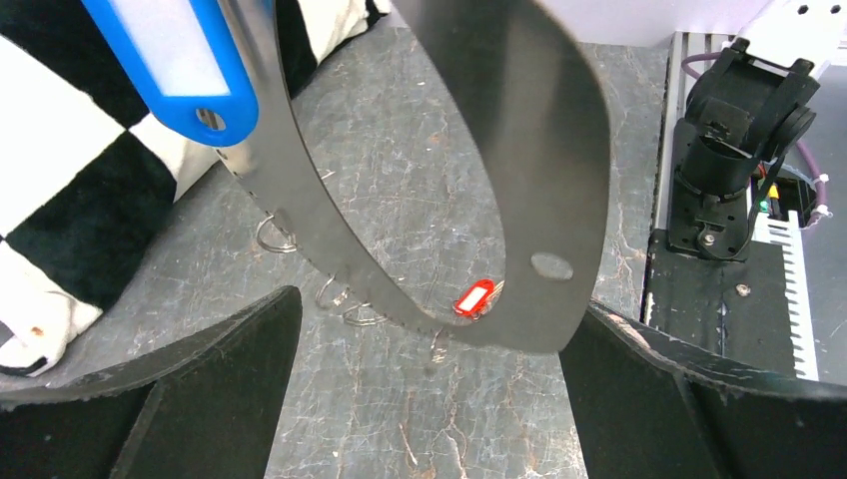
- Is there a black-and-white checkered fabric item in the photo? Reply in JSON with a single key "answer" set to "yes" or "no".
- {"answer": "yes"}
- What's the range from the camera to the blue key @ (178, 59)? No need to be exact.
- 3 in
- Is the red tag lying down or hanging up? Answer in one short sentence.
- The red tag is lying down on the grey surface.
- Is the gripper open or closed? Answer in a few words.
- The gripper is open.
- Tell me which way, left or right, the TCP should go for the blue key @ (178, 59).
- left
